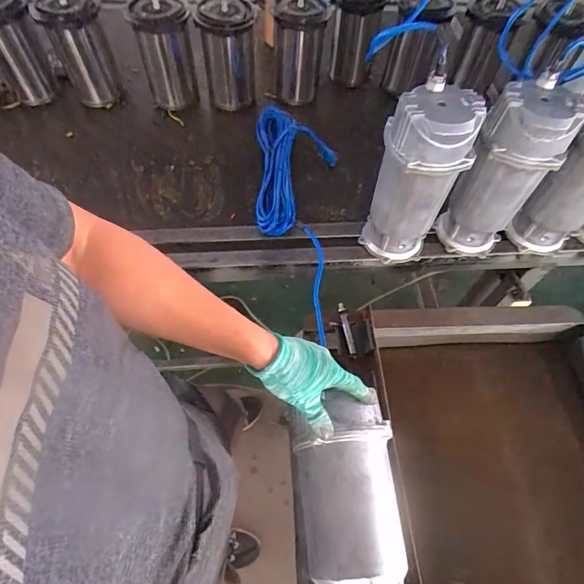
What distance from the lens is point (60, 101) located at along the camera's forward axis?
3.327 feet

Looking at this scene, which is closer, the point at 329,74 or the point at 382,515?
the point at 382,515

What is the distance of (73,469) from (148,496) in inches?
3.20

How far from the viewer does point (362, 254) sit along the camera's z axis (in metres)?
0.79

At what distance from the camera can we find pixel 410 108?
555 mm

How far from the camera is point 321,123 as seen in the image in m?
1.12

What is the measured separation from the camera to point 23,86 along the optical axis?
1.00 meters

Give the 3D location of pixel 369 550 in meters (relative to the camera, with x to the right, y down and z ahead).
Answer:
(0.088, 0.293, 0.416)

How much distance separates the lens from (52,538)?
196 mm

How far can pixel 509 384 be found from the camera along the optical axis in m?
0.73

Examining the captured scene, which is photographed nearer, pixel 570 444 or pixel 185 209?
pixel 570 444

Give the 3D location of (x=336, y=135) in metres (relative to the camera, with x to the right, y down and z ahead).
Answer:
(0.125, -0.434, 1.105)

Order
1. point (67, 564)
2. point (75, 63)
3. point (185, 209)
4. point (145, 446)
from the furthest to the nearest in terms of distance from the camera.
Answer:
point (75, 63) > point (185, 209) > point (145, 446) > point (67, 564)

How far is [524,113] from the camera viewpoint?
576 mm

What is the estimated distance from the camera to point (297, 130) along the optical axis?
3.197 feet

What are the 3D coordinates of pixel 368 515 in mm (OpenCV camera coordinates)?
(90, 266, 437)

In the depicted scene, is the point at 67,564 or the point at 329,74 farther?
the point at 329,74

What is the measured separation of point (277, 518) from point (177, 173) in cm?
109.8

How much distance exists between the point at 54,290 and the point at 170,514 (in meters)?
0.20

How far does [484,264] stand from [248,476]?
1010mm

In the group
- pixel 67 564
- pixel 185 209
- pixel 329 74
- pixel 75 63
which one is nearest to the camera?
pixel 67 564

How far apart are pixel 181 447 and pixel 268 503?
1.07 meters

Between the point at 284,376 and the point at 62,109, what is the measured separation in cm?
99.7
